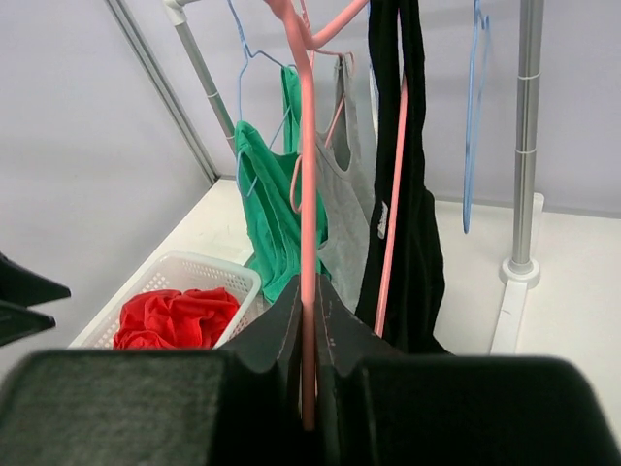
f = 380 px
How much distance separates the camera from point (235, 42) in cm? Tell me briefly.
Somewhere near 78.8 centimetres.
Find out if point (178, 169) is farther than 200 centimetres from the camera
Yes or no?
no
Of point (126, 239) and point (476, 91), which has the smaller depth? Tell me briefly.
Should be point (476, 91).
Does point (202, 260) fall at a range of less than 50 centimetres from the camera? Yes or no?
no
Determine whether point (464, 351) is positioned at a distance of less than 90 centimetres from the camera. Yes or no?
yes
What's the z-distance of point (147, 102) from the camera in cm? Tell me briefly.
95.4 centimetres.
